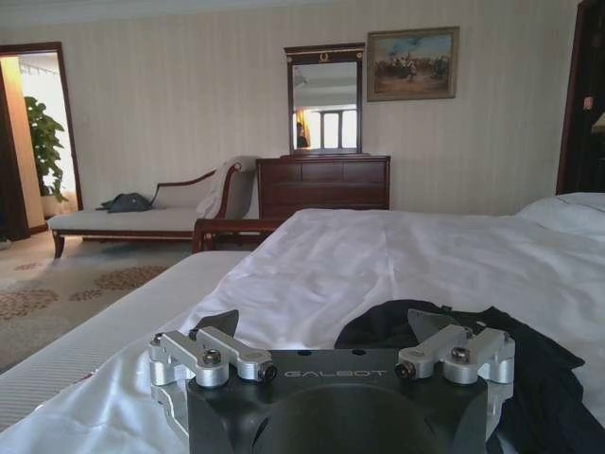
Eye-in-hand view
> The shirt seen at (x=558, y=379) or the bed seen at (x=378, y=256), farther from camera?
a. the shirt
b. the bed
b
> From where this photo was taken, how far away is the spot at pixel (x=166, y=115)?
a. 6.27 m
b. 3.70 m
b
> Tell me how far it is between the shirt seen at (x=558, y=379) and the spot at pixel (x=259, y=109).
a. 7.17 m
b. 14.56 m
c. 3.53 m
c
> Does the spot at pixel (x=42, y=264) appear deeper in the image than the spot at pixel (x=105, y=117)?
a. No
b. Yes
a
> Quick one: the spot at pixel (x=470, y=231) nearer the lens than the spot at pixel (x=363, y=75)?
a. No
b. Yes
b
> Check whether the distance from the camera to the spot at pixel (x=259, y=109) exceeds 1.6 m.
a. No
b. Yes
b
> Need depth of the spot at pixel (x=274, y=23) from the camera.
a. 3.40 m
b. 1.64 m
a
